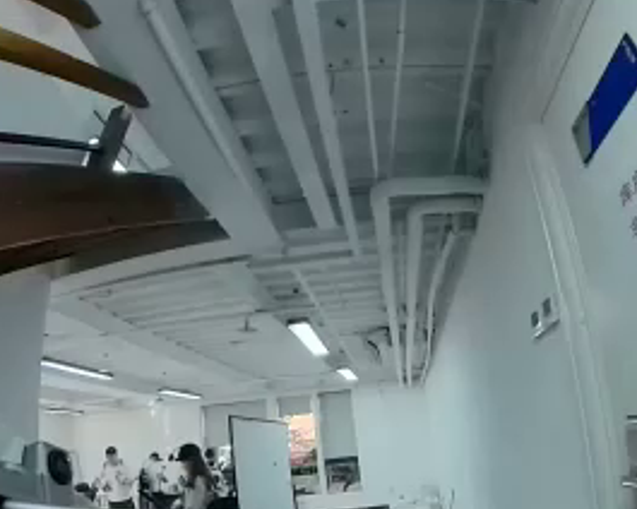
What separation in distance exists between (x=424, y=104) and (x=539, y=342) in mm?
1168

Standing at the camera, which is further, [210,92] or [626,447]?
[210,92]

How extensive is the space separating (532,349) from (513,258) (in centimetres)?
36.2

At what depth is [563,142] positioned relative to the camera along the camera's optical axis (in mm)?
834

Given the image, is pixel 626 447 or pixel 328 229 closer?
pixel 626 447

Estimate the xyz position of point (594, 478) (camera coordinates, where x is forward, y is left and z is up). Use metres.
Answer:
(0.556, -0.623, -0.494)

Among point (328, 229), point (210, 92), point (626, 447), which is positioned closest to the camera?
point (626, 447)

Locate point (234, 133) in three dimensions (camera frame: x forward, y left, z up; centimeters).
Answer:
(174.5, 37.9, 53.8)

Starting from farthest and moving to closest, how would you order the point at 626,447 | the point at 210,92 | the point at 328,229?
the point at 328,229 → the point at 210,92 → the point at 626,447

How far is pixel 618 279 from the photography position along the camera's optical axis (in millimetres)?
585

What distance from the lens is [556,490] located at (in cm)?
77.0

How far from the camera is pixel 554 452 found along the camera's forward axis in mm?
819

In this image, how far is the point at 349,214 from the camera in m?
1.869

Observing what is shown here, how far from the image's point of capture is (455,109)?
5.352 ft

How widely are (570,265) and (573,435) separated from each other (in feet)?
1.551

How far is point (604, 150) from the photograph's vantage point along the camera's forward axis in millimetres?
641

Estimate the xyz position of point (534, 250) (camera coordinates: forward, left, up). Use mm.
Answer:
(1024, -657, 47)

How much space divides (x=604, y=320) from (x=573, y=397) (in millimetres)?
262

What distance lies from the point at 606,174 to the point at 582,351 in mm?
422

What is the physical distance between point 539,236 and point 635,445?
686 millimetres

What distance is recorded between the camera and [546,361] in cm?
92.5

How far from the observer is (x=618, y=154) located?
0.591 metres
